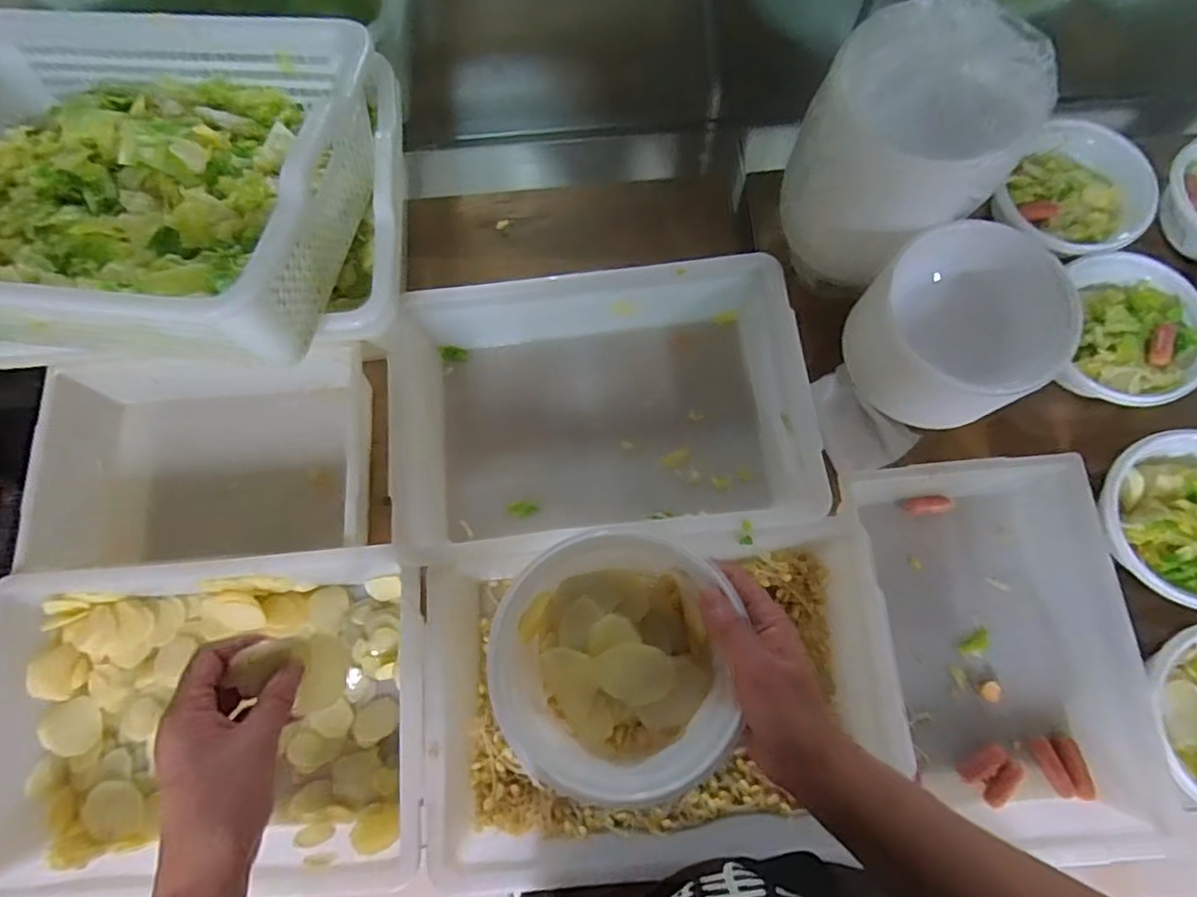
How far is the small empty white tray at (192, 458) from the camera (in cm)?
63.6
